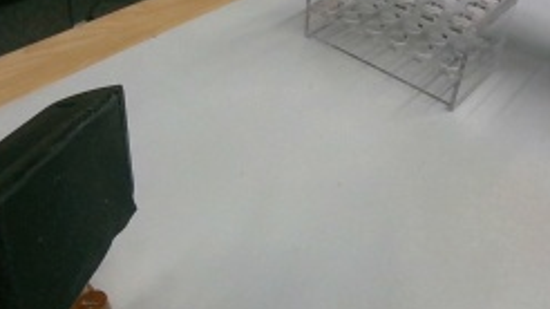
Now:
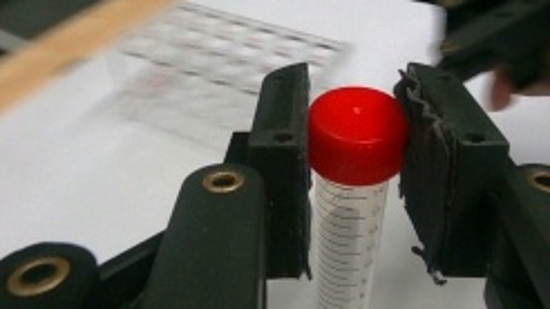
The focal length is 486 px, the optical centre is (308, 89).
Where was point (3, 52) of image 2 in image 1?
out of view
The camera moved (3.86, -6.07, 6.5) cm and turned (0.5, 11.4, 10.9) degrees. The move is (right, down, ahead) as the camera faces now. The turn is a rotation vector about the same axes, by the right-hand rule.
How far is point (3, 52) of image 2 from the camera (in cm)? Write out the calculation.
In image 1: out of view, so can't triangulate
Estimated depth: about 150.7 cm
